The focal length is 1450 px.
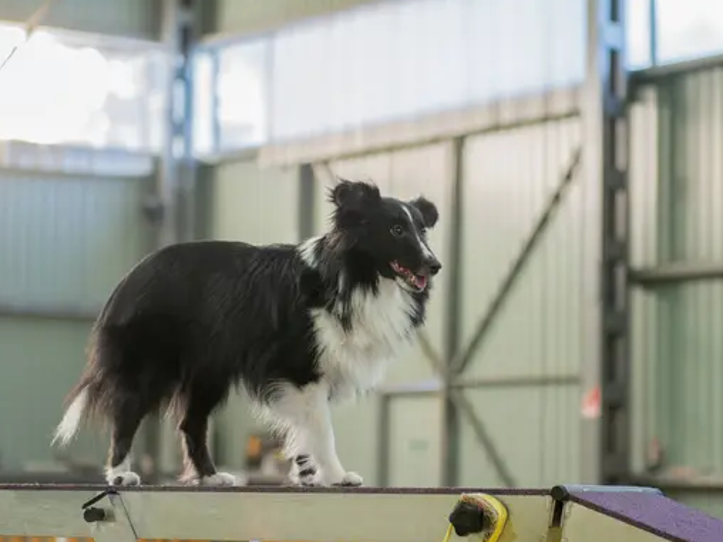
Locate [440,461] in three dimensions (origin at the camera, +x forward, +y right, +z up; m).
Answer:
(12.30, 0.67, -1.62)

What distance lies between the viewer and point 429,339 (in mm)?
12620

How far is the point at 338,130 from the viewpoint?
13597mm

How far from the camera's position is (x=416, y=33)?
12.9 meters

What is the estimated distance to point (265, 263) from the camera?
15.6 feet

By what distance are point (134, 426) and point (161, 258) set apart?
0.57 m

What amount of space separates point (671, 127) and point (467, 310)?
2.47 metres

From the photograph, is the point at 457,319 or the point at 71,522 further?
the point at 457,319

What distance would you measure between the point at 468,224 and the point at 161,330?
25.7 feet

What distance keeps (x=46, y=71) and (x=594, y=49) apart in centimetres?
571

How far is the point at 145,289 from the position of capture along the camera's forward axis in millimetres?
4832

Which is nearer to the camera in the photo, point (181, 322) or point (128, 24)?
point (181, 322)

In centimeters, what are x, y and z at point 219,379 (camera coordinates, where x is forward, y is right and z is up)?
(482, -47, -36)

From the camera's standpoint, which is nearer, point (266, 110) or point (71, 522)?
point (71, 522)

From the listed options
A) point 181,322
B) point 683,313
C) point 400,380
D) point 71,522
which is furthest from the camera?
point 400,380

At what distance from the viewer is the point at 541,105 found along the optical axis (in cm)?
1178

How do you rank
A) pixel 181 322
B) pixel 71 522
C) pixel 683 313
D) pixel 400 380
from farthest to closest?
pixel 400 380, pixel 683 313, pixel 181 322, pixel 71 522

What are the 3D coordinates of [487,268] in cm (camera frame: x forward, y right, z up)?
(1224, 106, 2)

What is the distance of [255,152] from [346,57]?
1470 mm

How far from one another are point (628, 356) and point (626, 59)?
229 cm

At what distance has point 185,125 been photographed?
1498 cm

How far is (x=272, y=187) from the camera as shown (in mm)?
14247

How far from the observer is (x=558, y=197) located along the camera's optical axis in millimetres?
11633
